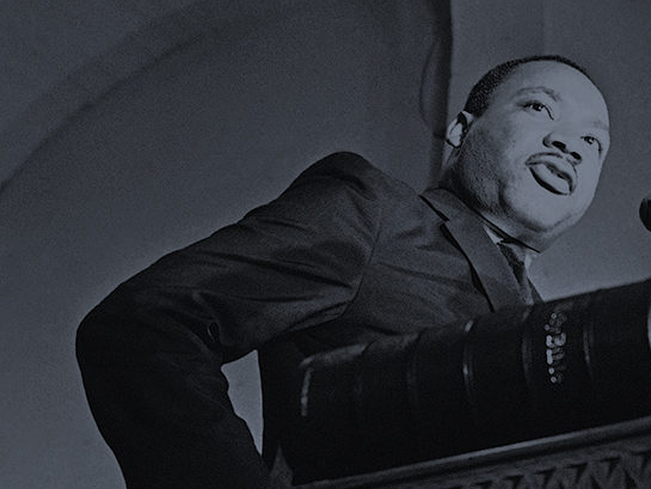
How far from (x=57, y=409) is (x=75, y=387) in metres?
0.10

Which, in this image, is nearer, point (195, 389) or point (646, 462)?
point (646, 462)

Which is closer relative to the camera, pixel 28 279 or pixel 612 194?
pixel 612 194

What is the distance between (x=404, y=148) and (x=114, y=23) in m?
1.67

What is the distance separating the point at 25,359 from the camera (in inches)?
243

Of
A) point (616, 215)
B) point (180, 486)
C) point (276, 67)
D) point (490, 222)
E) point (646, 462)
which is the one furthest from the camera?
point (276, 67)

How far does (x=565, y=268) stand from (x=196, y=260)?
12.1ft

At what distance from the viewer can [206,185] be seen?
6124mm

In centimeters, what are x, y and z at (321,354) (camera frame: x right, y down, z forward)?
(0, 7, 106)

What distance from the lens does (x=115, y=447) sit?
1244mm

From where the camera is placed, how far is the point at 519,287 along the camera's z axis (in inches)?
60.6

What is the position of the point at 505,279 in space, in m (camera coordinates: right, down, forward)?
(0.16, 0.03, 1.49)

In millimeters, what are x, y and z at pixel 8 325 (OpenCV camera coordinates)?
(-1156, 297, 6354)

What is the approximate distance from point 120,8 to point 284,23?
0.68 meters

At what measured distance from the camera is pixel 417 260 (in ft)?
4.80

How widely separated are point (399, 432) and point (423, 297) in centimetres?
43

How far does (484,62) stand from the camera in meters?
5.27

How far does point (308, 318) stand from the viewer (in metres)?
1.38

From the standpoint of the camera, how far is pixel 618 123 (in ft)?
17.7

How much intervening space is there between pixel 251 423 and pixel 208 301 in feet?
12.3

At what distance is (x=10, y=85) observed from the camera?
6.73 meters

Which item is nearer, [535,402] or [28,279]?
[535,402]

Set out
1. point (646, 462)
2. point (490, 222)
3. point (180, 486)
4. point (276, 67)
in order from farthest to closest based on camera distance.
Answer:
point (276, 67)
point (490, 222)
point (180, 486)
point (646, 462)
